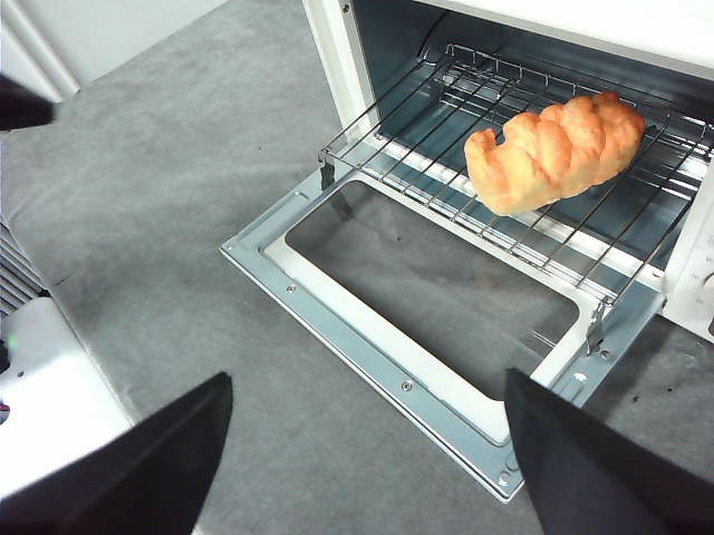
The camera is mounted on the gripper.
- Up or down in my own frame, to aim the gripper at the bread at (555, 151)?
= up
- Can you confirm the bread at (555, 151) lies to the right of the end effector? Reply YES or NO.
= YES
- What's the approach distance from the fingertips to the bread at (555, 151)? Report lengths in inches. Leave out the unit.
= 8.0
